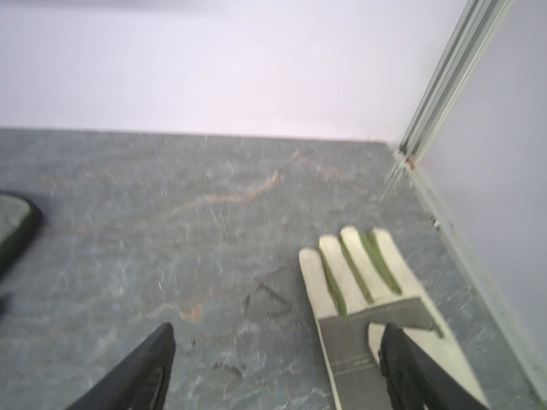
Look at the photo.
[request] Along the direction of approach, how far does the white-and-grey glove located at [357, 277] lie ahead of the tips, in centimetres? Reply in plain English.
[reply] Estimated 14.3cm.
[request] is the white-and-grey glove located at [357, 277] on the gripper's right side
Return a boolean.
[reply] true
